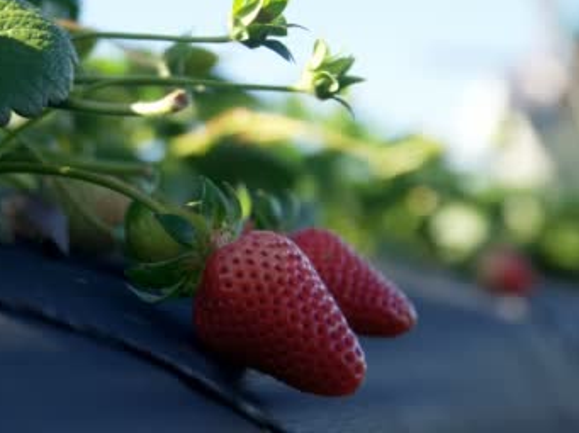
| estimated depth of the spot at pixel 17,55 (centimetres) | 38 |
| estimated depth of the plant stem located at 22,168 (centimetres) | 40 |
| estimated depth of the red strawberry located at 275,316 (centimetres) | 40 |
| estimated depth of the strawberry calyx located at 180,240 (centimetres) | 40 |
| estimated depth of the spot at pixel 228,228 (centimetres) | 41 |
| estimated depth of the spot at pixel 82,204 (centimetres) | 49 |
